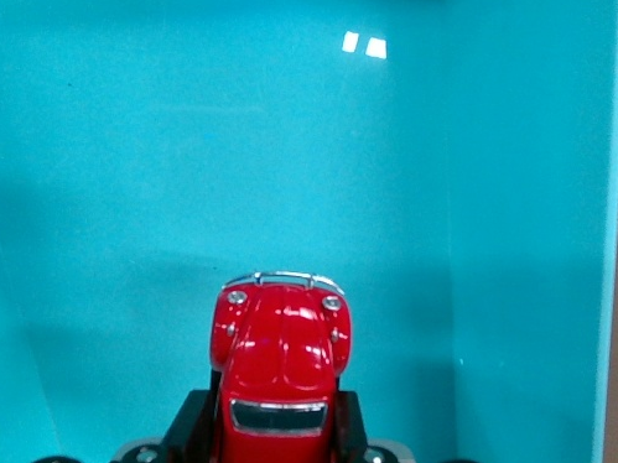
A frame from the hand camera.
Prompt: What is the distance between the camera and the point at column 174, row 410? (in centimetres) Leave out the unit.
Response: 25.2

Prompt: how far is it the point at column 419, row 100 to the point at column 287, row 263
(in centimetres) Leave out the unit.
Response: 10.4

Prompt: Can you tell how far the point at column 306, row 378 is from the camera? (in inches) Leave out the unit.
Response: 5.3

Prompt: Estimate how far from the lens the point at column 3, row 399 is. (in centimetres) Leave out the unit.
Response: 20.4

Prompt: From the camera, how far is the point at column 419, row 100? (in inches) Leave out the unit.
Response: 9.4

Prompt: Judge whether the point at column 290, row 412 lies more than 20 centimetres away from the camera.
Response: No.

